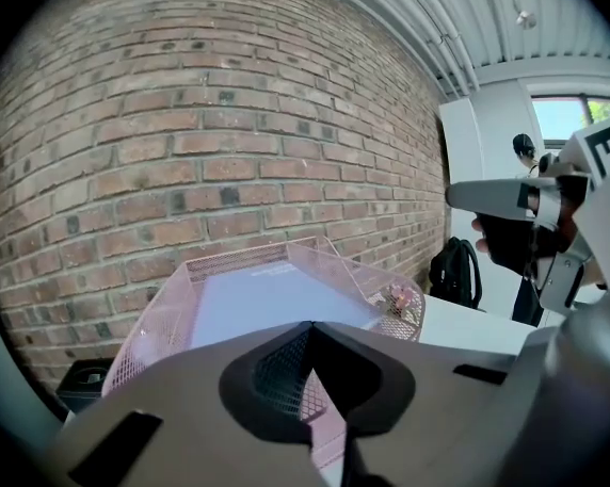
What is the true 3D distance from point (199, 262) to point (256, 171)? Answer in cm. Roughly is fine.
23 cm
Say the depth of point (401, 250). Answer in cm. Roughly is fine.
69 cm
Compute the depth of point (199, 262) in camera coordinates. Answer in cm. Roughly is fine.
30 cm
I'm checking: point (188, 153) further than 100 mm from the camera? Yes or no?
Yes
